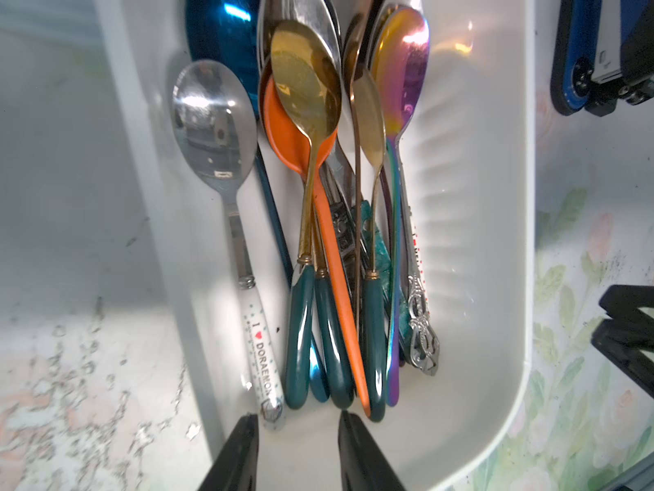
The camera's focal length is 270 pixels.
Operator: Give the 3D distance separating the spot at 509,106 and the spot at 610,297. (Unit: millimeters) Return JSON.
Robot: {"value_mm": 133}
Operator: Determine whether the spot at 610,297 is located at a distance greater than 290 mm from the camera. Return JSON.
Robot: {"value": false}
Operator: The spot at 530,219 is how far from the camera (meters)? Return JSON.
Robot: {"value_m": 0.147}
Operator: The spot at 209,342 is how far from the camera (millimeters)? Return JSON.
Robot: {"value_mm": 143}
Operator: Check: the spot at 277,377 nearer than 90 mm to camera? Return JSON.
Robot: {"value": false}
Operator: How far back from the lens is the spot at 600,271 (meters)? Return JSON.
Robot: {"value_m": 0.319}
